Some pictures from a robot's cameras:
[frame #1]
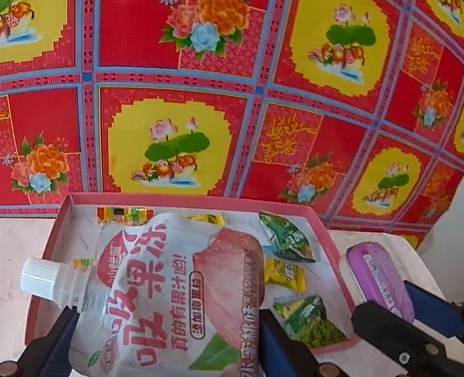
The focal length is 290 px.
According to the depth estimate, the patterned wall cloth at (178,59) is 21.5 centimetres from the camera.
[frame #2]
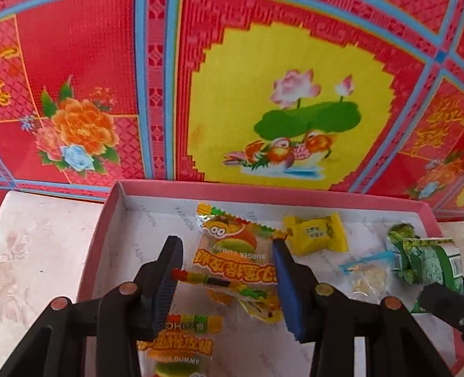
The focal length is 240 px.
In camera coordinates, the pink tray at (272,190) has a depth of 16.0 centimetres.
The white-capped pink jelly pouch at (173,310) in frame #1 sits 9.2 centimetres from the camera.
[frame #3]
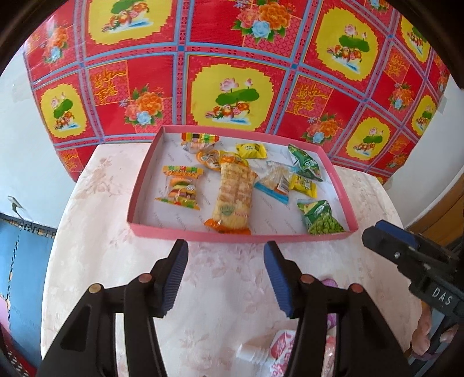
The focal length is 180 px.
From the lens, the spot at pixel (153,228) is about 15.2 centimetres away.
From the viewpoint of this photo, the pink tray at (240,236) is 16.5 centimetres away.
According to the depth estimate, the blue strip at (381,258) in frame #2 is 15.2 centimetres from the camera.
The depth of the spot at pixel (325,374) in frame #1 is 7.0 centimetres.
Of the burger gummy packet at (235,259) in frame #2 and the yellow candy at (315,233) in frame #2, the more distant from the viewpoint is the yellow candy.
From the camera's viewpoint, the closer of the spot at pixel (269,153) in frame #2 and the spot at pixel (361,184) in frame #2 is the spot at pixel (269,153) in frame #2.
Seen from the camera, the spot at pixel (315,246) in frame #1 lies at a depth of 31.7 centimetres.
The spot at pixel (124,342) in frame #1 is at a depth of 7.7 centimetres.
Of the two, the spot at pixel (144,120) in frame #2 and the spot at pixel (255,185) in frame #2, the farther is the spot at pixel (255,185) in frame #2.
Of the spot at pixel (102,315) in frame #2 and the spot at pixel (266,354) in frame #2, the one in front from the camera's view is the spot at pixel (102,315) in frame #2.
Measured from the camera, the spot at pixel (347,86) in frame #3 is 18.4 centimetres away.
